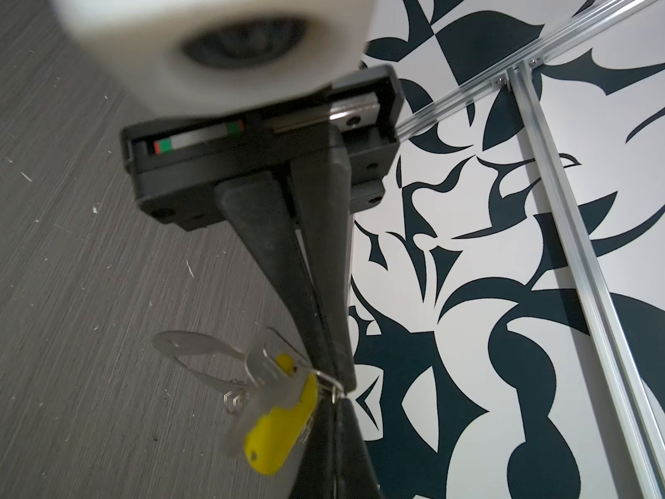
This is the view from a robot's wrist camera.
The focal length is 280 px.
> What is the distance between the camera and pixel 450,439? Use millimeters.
I'd say 426 mm.
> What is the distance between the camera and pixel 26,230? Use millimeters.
I'd say 272 mm.
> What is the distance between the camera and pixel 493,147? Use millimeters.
I'd say 562 mm.
